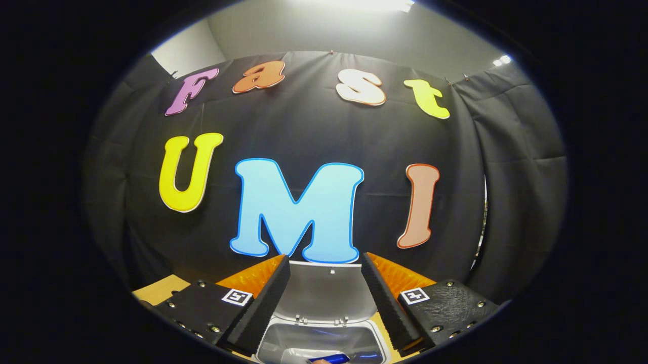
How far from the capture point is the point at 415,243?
42.8cm

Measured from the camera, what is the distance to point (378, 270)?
10.7 cm

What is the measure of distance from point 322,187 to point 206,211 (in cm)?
35.5

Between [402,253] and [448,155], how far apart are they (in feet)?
1.391

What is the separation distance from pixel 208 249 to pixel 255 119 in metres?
0.492

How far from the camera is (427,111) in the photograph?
0.467m

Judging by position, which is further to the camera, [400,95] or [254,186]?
[400,95]

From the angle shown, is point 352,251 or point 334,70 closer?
point 352,251

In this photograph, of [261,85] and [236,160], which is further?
[261,85]

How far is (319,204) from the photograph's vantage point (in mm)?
386

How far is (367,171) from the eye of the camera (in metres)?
0.418

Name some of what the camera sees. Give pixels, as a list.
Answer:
- shiny blue pop can (329, 359)
- raised lid (324, 293)
- bin (324, 338)

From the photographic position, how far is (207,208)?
1.240ft

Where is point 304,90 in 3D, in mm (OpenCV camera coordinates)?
(-72, -369, 446)

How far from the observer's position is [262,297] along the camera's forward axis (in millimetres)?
67

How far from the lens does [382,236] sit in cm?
41.1

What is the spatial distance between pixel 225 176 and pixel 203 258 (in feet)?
1.080

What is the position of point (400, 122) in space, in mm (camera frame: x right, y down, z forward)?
(249, -246, 451)
